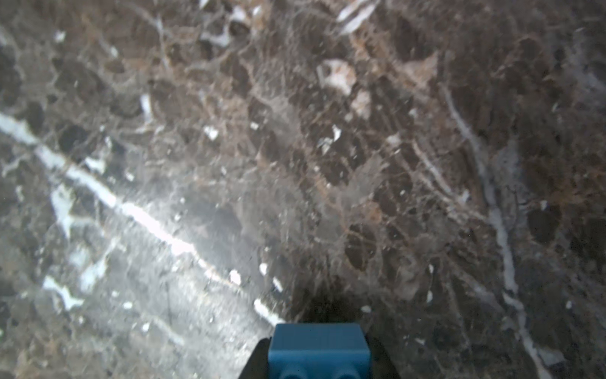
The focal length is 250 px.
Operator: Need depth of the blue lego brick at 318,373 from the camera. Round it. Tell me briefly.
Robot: Roughly 0.07 metres from the viewpoint.
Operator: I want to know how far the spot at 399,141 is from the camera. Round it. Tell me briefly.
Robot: About 0.11 metres from the camera.
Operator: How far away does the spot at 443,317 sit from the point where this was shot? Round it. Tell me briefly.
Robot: Its depth is about 0.11 metres.
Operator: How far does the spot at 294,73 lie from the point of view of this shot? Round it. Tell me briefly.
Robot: The spot at 294,73 sits about 0.11 metres away.
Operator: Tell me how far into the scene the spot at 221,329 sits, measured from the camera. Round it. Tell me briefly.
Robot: Maybe 0.11 metres.
